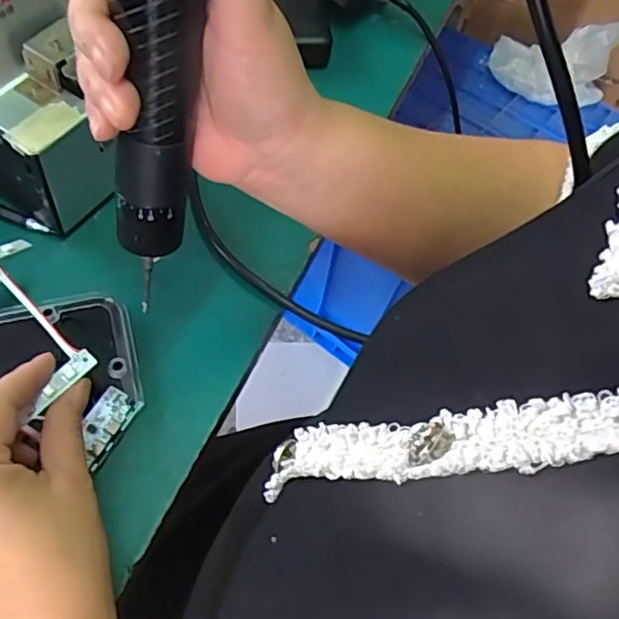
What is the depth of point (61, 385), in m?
0.311
